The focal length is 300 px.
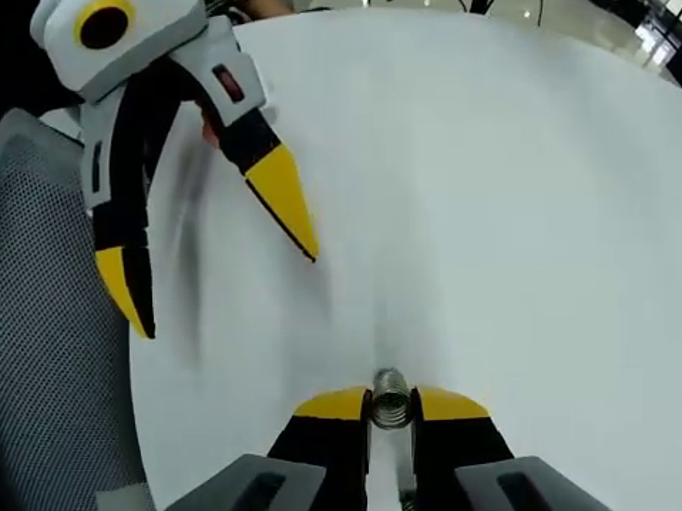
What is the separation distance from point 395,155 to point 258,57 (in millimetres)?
210

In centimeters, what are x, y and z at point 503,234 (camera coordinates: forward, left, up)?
(18.7, -11.2, 1.5)

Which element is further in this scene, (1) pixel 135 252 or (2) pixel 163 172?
(2) pixel 163 172

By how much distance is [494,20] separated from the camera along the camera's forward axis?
28.2cm

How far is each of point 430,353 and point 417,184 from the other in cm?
11.6

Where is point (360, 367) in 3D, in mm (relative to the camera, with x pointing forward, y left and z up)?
(170, -11, -66)

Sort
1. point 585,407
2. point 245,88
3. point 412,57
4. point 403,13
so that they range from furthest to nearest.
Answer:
point 403,13 > point 412,57 > point 585,407 > point 245,88

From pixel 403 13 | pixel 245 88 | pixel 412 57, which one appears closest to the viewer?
pixel 245 88

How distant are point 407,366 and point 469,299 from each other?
0.187 feet

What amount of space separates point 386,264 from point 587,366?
165 millimetres

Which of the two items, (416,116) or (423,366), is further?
(416,116)

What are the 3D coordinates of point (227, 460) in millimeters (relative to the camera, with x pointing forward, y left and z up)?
(156, 81, -134)

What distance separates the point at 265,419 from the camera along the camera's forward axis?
0.164 metres

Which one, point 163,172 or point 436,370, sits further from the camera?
point 163,172

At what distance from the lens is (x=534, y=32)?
0.897 feet

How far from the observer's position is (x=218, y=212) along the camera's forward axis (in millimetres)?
214

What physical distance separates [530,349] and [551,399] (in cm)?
4.1

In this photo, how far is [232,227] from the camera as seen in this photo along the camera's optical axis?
20.9 centimetres

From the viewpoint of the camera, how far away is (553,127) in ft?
0.707

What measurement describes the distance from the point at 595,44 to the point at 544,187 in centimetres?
282.6

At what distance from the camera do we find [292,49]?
0.276 metres

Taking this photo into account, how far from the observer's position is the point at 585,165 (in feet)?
0.655

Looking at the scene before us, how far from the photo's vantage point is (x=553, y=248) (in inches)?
7.09
